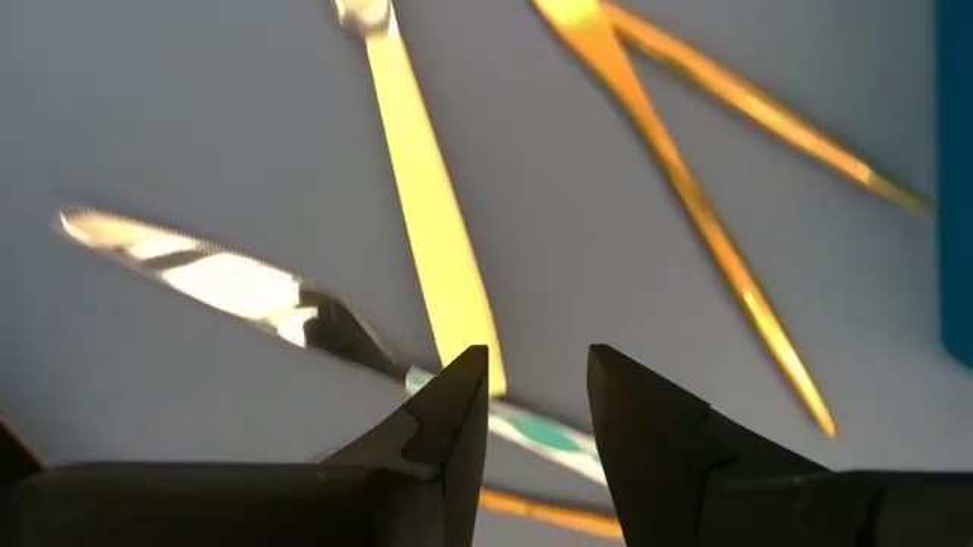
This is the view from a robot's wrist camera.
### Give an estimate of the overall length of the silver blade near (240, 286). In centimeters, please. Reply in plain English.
Around 10.3 cm, longest side.

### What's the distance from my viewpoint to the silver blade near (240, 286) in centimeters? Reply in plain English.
It's about 15.6 cm away.

